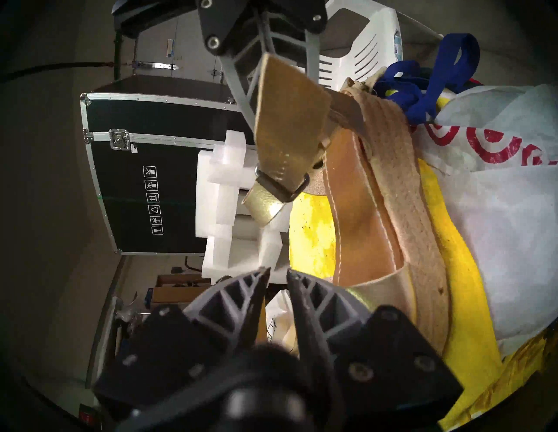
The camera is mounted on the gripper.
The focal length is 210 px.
Pixel x=136, y=140 has a depth from the camera of 37 inches.
The depth at pixel x=195, y=165 is 43 inches.
The depth of pixel x=436, y=308 is 4 inches.
Pixel x=474, y=90 lies at roughly 5 inches from the camera.
